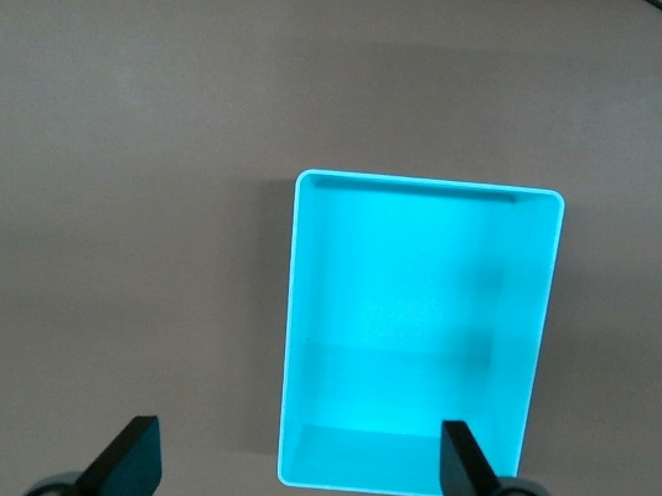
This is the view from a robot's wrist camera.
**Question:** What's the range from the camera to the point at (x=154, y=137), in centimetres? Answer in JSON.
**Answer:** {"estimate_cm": 52.6}

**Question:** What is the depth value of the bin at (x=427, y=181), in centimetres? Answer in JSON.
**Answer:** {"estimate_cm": 42.6}

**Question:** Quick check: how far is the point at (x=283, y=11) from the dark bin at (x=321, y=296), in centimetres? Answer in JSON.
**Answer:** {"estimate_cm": null}

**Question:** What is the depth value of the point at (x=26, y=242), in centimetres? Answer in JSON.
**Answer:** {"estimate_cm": 55.3}

